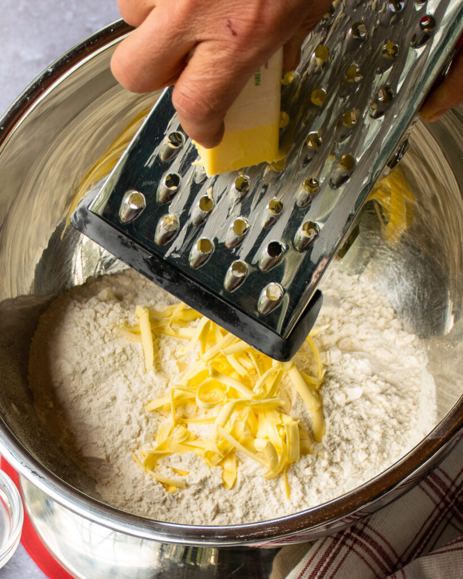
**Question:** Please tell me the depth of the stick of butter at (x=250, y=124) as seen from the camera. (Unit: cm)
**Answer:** About 43.6 cm.

